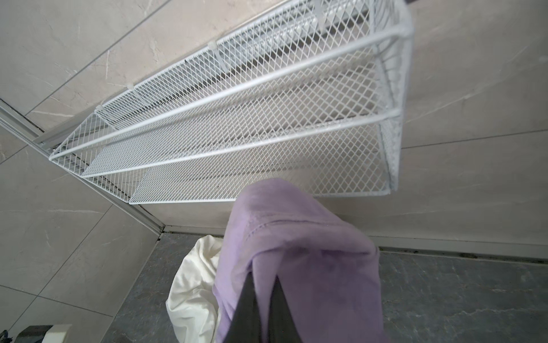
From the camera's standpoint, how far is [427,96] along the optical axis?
21.4 cm

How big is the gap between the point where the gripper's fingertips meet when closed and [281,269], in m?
0.012

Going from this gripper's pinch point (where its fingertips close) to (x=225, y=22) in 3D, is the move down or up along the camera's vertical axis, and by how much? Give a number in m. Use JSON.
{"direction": "up", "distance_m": 0.207}

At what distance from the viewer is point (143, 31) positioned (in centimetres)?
24.7

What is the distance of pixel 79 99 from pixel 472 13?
1.888 feet

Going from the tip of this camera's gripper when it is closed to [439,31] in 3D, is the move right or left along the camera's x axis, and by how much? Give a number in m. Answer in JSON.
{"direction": "right", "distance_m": 0.162}

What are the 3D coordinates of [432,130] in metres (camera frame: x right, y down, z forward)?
(0.212, -0.048, 0.239)

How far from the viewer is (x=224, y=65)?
0.743 feet

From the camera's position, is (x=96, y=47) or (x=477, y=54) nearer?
(x=477, y=54)

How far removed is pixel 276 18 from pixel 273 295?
212 mm

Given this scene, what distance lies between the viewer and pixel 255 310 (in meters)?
0.070

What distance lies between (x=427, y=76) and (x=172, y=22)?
291 millimetres

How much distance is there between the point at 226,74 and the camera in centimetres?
23.6

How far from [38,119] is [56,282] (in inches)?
16.17

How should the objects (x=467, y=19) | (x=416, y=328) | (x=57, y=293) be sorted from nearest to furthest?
(x=467, y=19), (x=416, y=328), (x=57, y=293)

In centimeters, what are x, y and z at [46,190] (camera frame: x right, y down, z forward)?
(-59.1, 4.8, 52.6)

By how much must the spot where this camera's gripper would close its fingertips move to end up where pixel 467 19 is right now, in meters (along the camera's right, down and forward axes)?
(0.177, -0.172, 0.071)

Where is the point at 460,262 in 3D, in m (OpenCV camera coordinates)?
(0.347, 0.149, 0.337)

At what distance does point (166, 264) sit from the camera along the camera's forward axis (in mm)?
606

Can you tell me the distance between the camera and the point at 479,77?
0.190 metres

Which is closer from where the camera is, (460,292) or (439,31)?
(439,31)

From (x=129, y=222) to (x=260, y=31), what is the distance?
2.488ft

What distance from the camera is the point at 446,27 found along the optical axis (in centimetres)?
17.1

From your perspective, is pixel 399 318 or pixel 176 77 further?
pixel 399 318

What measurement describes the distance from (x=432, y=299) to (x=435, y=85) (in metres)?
0.325

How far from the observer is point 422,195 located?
1.027ft

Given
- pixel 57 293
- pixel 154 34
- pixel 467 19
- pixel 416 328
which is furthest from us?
pixel 57 293
